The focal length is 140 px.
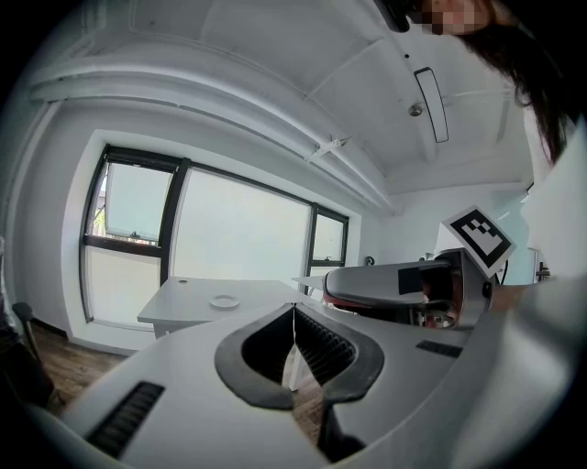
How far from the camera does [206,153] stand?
957 millimetres

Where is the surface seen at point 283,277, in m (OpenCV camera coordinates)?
(-0.131, 0.564, 1.732)

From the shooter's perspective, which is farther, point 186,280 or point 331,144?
point 331,144

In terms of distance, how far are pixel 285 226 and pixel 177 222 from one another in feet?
3.942

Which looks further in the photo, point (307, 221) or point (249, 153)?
point (307, 221)

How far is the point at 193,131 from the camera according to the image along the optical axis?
0.834 m

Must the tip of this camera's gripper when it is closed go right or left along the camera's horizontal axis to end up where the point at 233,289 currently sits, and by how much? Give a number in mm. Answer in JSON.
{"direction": "left", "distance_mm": 401}

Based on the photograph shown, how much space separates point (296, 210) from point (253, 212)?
62.0cm

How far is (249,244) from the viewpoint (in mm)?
1482

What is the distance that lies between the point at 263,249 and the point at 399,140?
3090 mm

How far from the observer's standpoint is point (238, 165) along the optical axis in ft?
3.796

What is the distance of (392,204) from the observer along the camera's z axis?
2.076 metres

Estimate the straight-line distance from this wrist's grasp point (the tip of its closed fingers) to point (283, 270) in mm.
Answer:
1686

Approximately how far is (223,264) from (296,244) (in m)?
0.958

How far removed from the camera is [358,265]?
7.166 feet

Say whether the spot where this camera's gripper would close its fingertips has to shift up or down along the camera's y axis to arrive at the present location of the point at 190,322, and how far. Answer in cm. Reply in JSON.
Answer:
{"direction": "down", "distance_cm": 27.7}

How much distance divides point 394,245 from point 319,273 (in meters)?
1.804

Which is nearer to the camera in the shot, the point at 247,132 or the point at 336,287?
the point at 336,287

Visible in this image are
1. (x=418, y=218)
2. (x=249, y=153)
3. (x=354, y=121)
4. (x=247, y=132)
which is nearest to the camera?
(x=247, y=132)

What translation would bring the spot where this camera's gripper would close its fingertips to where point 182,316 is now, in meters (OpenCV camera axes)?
(-0.430, 0.264, 0.284)

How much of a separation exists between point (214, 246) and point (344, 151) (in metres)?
1.572

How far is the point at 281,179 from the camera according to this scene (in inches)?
54.57

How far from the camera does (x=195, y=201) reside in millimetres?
1164

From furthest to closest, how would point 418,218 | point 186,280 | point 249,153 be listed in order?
point 418,218, point 249,153, point 186,280

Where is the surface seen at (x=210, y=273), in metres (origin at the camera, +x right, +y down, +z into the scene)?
(-0.831, 0.399, 1.226)

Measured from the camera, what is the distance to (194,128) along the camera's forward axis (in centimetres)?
83.6

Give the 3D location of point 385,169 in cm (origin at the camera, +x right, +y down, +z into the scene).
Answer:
(227.9, -161.2, 289.0)
